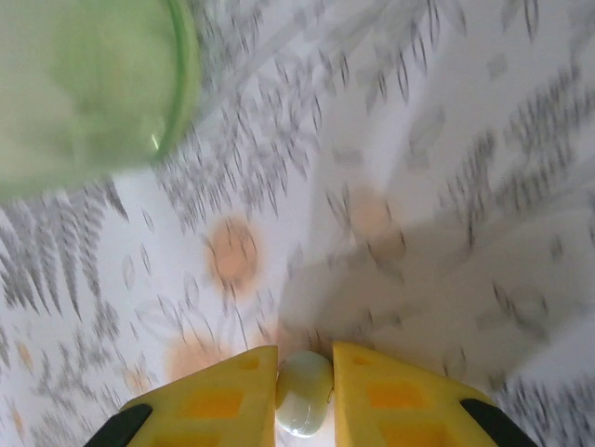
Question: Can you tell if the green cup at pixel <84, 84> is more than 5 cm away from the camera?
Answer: yes

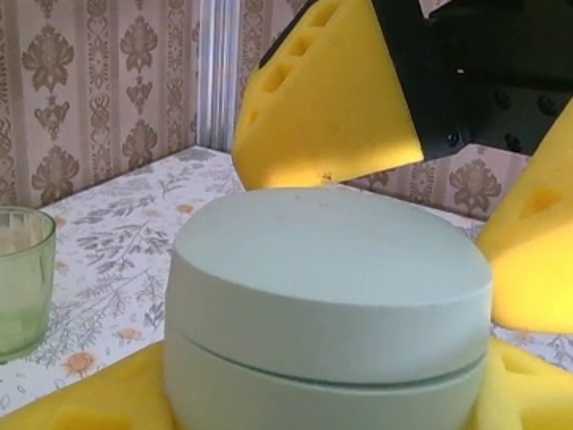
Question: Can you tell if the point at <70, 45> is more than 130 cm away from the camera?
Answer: no

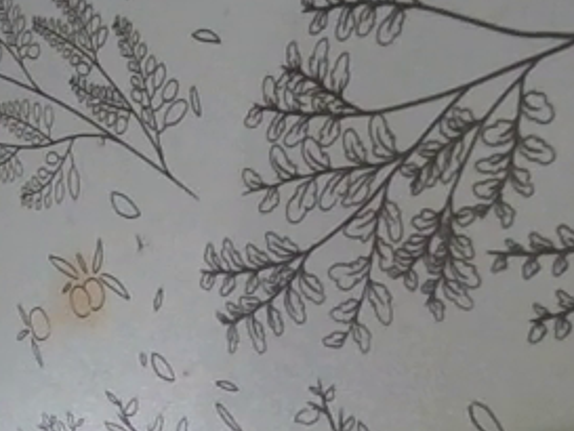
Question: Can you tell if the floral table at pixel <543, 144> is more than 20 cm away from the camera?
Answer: no

